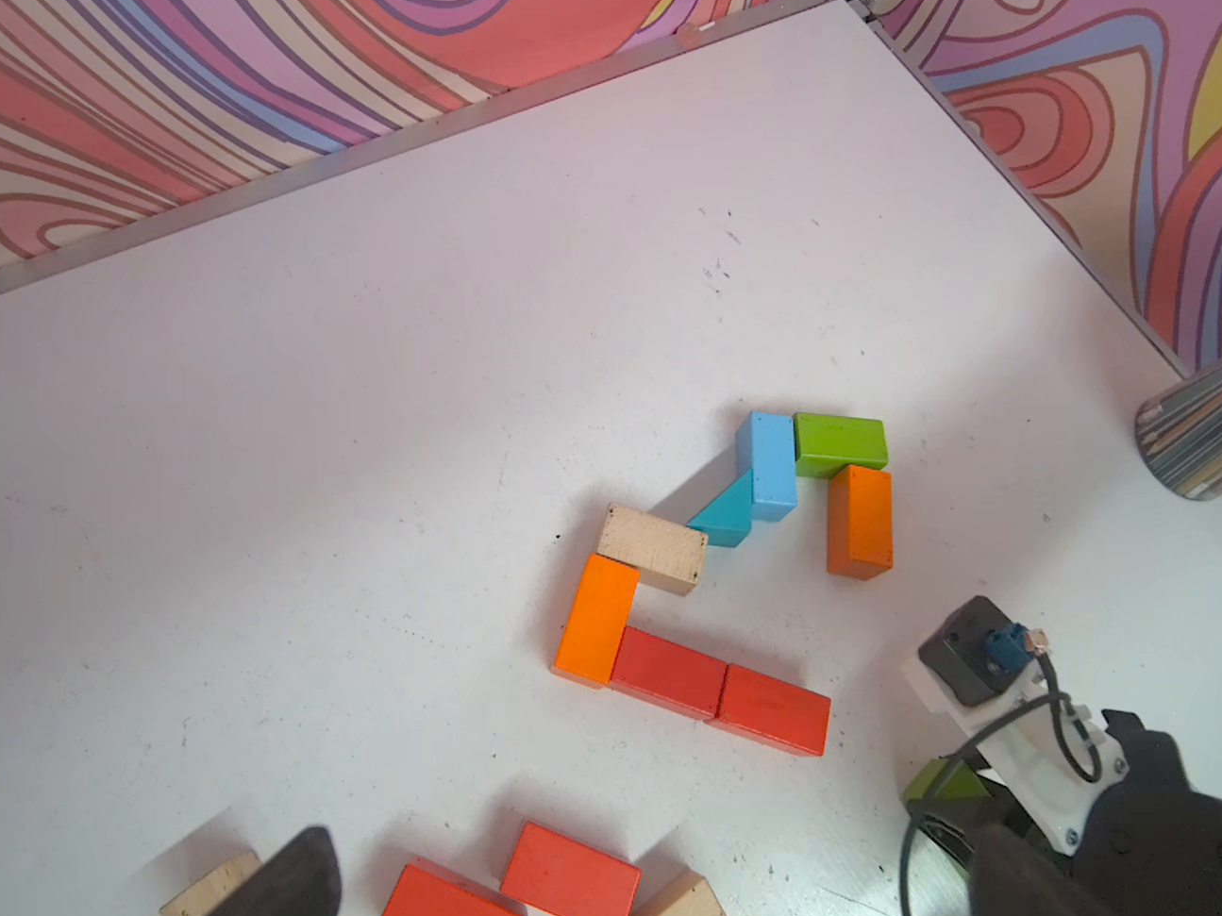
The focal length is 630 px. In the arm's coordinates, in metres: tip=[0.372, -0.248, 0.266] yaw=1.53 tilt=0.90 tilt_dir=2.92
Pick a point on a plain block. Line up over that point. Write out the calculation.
Plain block: pixel (561, 877)
Going straight down, the gripper lands at: (535, 815)
Gap right in the image ≈ 0.012 m
Gap up in the image ≈ -0.024 m
Image right, in the arm's axes = (cos(yaw), sin(yaw)) = (cos(1.53), sin(1.53)) = (0.041, 0.999)
Image up, in the arm's axes = (-sin(yaw), cos(yaw)) = (-0.999, 0.041)
Move = gap right × image right + gap up × image up = 0.012 × (0.041, 0.999) + (-0.024) × (-0.999, 0.041) = (0.024, 0.011) m
Goal = tip + move = (0.372, -0.248) + (0.024, 0.011) = (0.396, -0.237) m
Distance to move = √(0.024² + 0.011²) = 0.026 m
Lined up to begin with (within 0.02 m)? 0.026 ≥ 0.02, so no
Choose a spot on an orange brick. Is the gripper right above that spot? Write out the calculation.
Orange brick: pixel (606, 587)
Going straight down, the gripper lands at: (535, 815)
Gap right in the image ≈ 0.028 m
Gap up in the image ≈ 0.103 m
Image right, in the arm's axes = (cos(yaw), sin(yaw)) = (cos(1.53), sin(1.53)) = (0.041, 0.999)
Image up, in the arm's axes = (-sin(yaw), cos(yaw)) = (-0.999, 0.041)
Move = gap right × image right + gap up × image up = 0.028 × (0.041, 0.999) + 0.103 × (-0.999, 0.041) = (-0.102, 0.032) m
Goal = tip + move = (0.372, -0.248) + (-0.102, 0.032) = (0.270, -0.216) m
Distance to move = √((-0.102)² + 0.032²) = 0.107 m
Lined up (within 0.02 m)? 0.107 ≥ 0.02, so no
